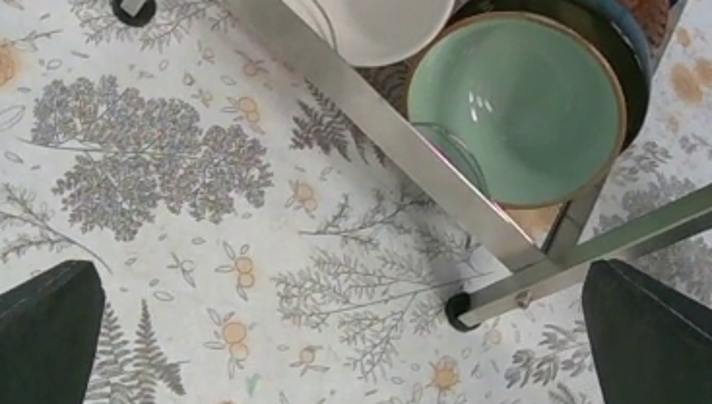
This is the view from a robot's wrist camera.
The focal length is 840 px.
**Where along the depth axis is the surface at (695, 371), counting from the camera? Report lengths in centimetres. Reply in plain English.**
The surface at (695, 371) has a depth from the camera of 10.4 centimetres.

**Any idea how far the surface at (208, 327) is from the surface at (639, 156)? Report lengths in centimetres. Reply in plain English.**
The surface at (639, 156) lies at a distance from the surface at (208, 327) of about 39.3 centimetres.

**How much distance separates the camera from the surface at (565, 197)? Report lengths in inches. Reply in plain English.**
Along the camera's viewing axis, the surface at (565, 197) is 18.5 inches out.

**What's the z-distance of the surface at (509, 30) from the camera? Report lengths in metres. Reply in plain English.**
Seen from the camera, the surface at (509, 30) lies at a depth of 0.433 metres.

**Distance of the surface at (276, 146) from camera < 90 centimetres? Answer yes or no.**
Yes

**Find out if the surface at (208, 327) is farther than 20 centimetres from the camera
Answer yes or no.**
Yes

